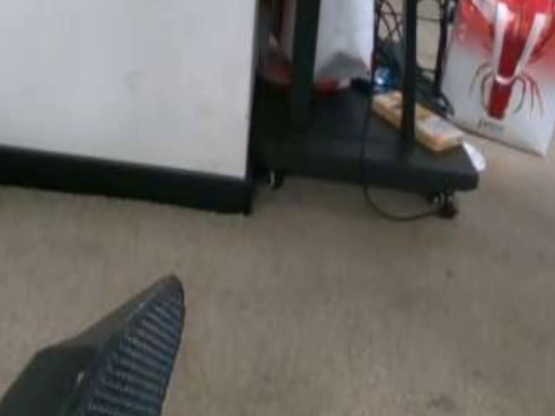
Operator: Please report the distance between the lens and the black cart at 352,141. Answer in m.
Robot: About 0.981 m
Operator: Is the spot at pixel 485,109 nearer the camera than the spot at pixel 275,162, or is it the reverse?
Robot: The spot at pixel 275,162
Operator: Do you think the spot at pixel 508,361 or the spot at pixel 49,108 is closer to the camera?
Robot: The spot at pixel 508,361
